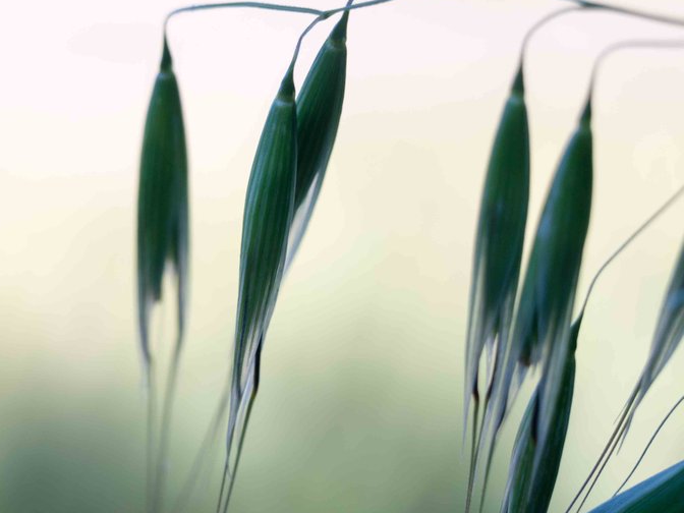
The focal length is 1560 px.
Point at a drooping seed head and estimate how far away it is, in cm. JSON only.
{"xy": [265, 237], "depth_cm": 10.4}
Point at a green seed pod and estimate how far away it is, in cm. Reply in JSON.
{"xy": [498, 237], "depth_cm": 10.3}
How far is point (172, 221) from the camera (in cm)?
10.8
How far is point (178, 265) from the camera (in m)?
0.109
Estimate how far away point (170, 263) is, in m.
0.109
